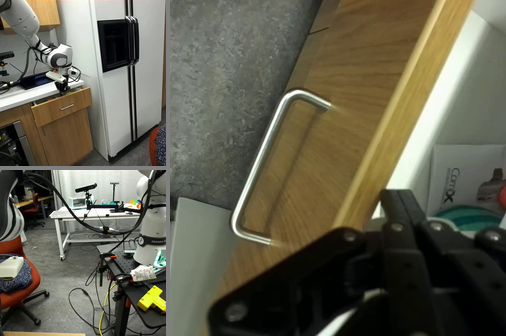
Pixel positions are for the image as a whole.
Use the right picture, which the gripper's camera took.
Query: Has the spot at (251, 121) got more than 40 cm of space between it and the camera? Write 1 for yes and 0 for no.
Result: 1
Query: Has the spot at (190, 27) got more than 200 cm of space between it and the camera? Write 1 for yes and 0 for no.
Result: 0
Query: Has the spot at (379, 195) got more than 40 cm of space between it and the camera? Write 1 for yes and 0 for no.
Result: 0
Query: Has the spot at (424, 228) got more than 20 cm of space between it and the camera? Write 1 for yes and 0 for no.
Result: 0
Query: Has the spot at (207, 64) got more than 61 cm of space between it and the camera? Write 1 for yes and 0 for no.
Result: 1
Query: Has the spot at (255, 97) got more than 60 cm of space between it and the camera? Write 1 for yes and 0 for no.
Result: 1
